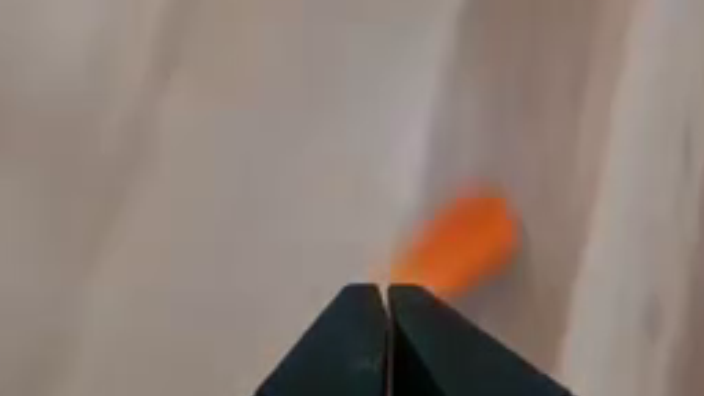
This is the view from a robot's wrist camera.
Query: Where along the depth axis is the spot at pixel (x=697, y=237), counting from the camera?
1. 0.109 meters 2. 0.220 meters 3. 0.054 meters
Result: 2.
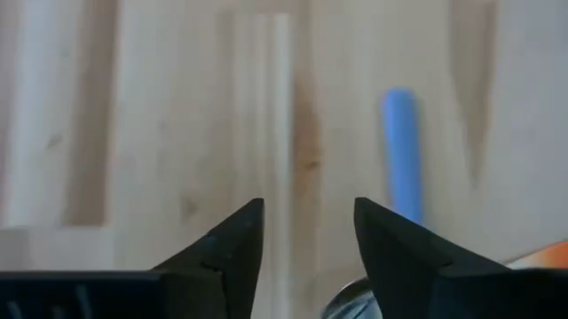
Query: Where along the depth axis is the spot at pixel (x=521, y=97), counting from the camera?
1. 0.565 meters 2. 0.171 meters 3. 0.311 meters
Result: 2.
